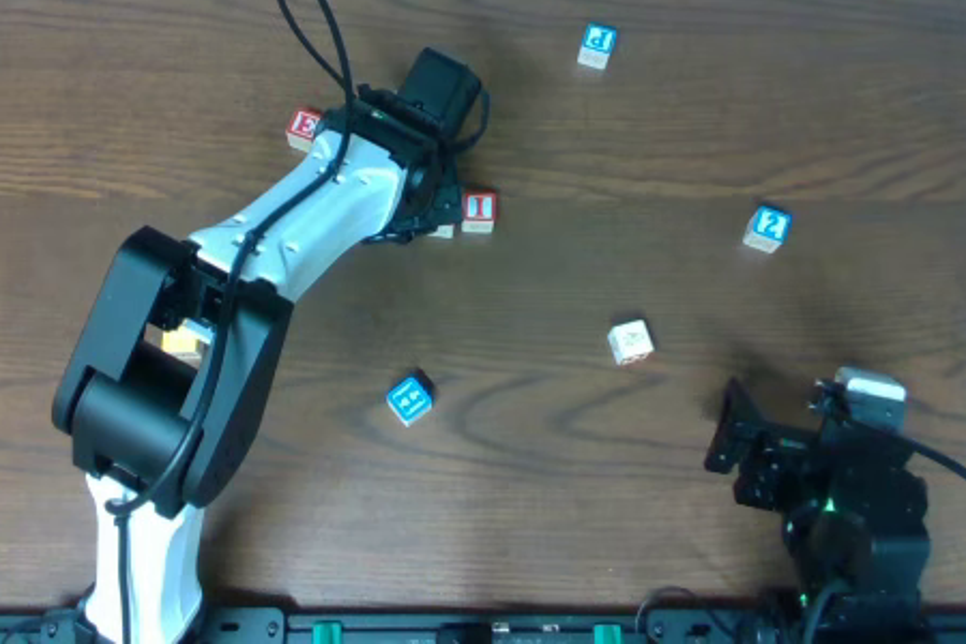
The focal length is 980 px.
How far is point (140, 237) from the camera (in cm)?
50.6
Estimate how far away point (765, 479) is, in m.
0.732
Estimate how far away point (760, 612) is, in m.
0.710
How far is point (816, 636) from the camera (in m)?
0.618
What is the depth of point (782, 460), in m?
0.718
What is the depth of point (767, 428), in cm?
72.5
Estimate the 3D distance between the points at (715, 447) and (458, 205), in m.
0.289
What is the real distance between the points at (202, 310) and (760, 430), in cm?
43.1
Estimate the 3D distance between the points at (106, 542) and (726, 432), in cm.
44.4
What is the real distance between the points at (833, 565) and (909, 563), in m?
0.052
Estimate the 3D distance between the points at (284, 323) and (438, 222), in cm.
35.8
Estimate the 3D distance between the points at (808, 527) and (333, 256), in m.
0.386
